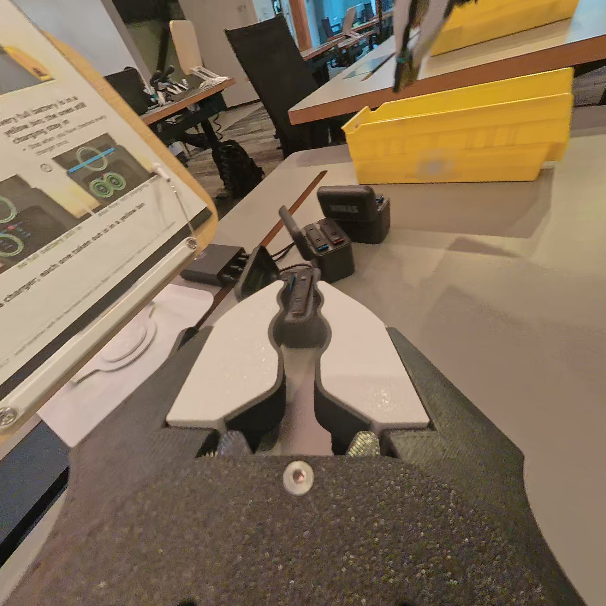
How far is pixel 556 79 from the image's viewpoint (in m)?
0.337

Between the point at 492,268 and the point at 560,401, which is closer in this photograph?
the point at 560,401

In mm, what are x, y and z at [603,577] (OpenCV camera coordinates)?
(153, 139, 129)

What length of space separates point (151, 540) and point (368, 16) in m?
7.446

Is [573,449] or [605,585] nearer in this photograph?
[605,585]

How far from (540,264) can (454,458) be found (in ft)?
1.005

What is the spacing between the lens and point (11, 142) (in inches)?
7.98

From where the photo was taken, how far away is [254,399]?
0.068 m

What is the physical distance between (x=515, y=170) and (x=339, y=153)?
396mm

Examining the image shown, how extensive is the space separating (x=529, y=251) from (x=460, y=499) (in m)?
0.332

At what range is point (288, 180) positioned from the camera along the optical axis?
0.612 m

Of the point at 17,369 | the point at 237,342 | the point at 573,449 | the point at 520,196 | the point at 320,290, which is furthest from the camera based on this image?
the point at 520,196

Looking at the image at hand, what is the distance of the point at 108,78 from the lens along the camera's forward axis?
4.744ft

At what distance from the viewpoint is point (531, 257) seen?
0.272 metres

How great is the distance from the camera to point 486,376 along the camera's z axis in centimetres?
20.7

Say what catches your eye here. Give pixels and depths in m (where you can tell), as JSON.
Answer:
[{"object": "printed instruction board", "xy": [82, 196], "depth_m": 0.228}, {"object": "black USB hub", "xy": [213, 262], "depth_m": 0.393}, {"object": "yellow bins", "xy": [459, 147]}]

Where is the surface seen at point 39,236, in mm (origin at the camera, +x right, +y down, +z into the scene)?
(-213, -53, 205)

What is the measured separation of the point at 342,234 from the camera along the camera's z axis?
0.310m
